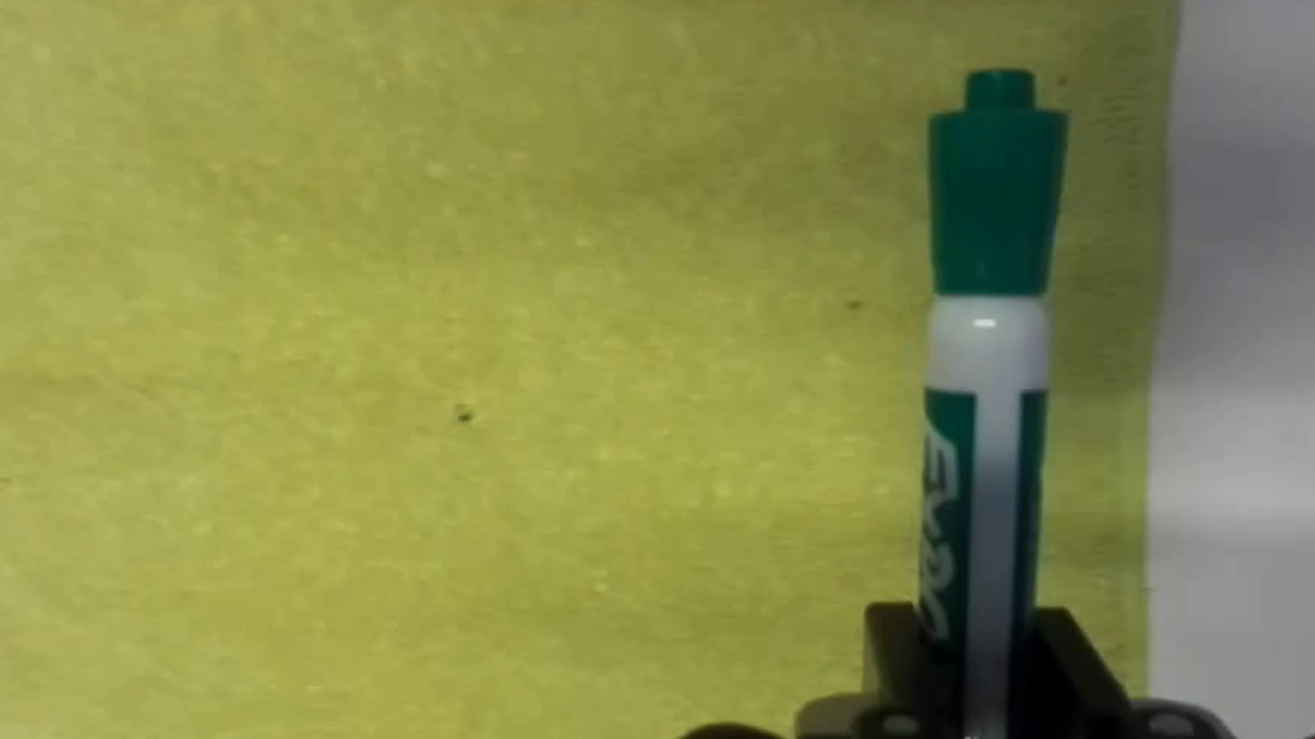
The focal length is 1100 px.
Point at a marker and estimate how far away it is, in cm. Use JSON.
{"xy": [998, 141], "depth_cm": 14.4}
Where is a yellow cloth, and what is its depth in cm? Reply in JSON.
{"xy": [392, 286], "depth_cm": 25.0}
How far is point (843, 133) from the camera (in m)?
0.225
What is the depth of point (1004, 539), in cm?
15.4
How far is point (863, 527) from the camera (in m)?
0.246
